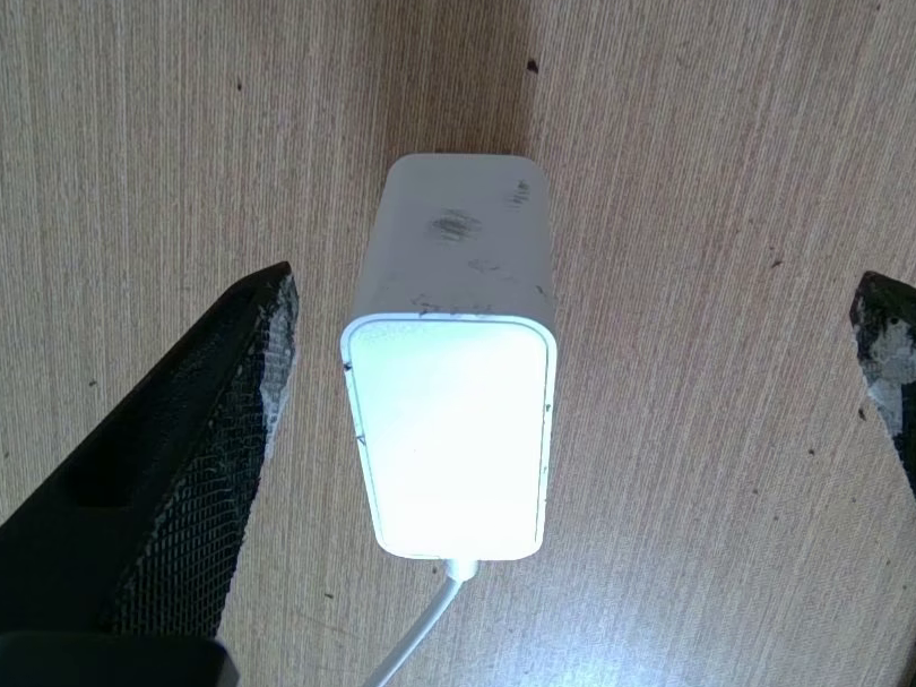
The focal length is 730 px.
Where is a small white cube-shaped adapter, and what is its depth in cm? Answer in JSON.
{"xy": [450, 357], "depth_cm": 9.2}
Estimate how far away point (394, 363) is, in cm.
9.3
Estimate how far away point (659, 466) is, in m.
0.16
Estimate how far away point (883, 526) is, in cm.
16.3
